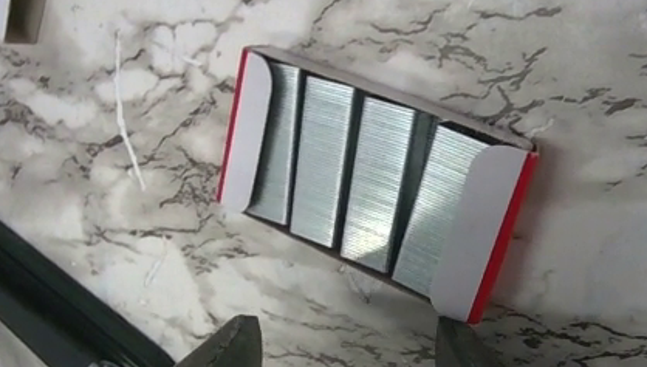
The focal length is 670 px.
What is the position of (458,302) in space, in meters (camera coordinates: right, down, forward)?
(0.028, 0.025, 0.136)

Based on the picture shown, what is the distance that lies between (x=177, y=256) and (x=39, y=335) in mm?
62

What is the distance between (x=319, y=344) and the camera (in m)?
0.17

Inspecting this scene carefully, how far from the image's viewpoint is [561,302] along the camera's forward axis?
0.435 feet

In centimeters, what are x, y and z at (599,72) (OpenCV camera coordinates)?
(5.1, -2.0, 12.1)

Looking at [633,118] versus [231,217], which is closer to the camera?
[633,118]

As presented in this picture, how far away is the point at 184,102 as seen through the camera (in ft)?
0.59

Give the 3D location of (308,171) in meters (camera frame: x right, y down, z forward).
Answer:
(-0.003, -0.002, 0.151)

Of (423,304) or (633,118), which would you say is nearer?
(633,118)

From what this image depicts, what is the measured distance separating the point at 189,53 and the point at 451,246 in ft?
0.28

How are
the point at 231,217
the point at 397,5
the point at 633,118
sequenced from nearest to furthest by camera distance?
the point at 633,118 → the point at 397,5 → the point at 231,217

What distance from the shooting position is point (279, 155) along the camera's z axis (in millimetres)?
154

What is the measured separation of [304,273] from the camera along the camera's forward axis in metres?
0.17

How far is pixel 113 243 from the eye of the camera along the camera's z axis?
0.682 feet

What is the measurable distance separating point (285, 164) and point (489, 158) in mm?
48

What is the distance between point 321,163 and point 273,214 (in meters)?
0.02

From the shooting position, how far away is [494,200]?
0.421 feet

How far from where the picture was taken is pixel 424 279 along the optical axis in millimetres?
140

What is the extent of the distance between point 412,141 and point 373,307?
0.04 metres

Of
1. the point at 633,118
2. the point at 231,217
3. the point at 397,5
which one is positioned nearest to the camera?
the point at 633,118

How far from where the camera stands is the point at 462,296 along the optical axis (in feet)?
0.44
